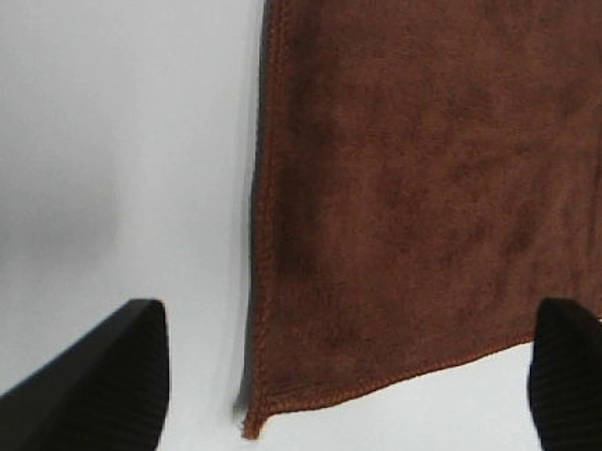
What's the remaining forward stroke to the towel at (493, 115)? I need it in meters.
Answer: Still 0.139 m.
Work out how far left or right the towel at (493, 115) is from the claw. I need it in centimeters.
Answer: Just about 5.4 cm right.
